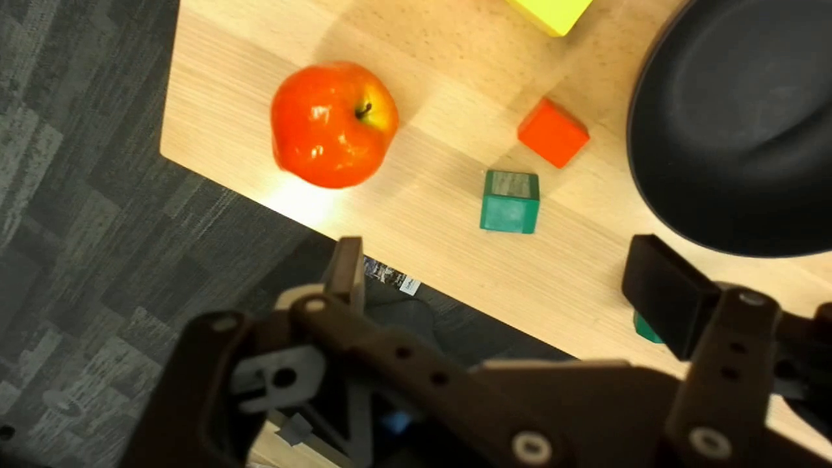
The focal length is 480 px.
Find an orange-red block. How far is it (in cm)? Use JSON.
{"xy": [553, 134], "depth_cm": 30.2}
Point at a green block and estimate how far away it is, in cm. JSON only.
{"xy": [512, 187], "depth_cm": 32.0}
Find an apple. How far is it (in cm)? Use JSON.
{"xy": [333, 106], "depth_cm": 25.9}
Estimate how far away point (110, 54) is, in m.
1.259
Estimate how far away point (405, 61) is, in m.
0.313
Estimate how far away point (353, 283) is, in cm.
12.7
